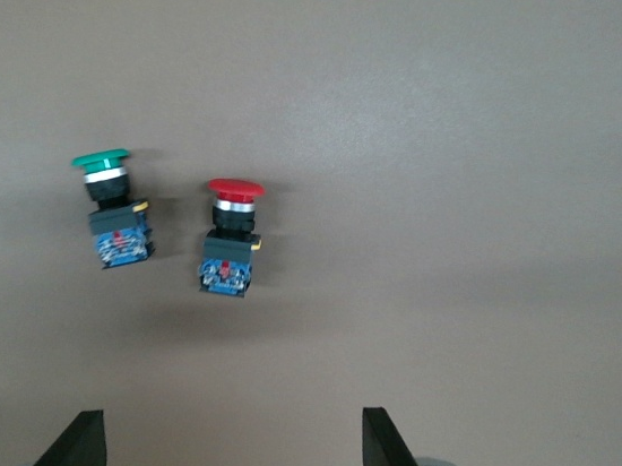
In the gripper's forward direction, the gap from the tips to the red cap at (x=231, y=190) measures 14cm.
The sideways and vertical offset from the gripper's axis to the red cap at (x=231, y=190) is 1cm to the left and 9cm up.
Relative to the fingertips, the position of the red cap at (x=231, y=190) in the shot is higher.
